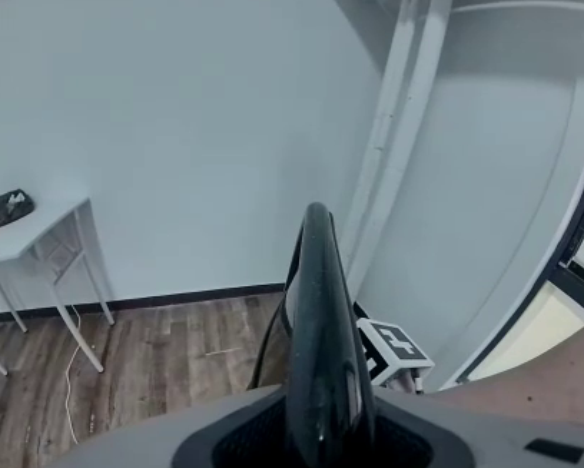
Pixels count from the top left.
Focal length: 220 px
How much greater is the camera distance to pixel [196, 372] than to pixel [473, 347]? A rough figure will do. Answer: Approximately 262 millimeters.
What's the straight distance from pixel [451, 281] over to pixel [348, 166]? A rough figure will do. Answer: Approximately 927 millimeters.
Along the viewing direction, how far away is pixel [451, 281]? A rough figure will do. Answer: Approximately 829 millimeters.
Need to know if pixel [348, 166] is further from the camera than pixel [213, 192]. Return a boolean. Answer: True
what is distance of pixel [372, 95] to the camera
A rough figure will do. Answer: Approximately 1234 millimeters.
Distance of pixel [345, 130] from the lens? A rough figure will do. Answer: Approximately 1283 millimeters.
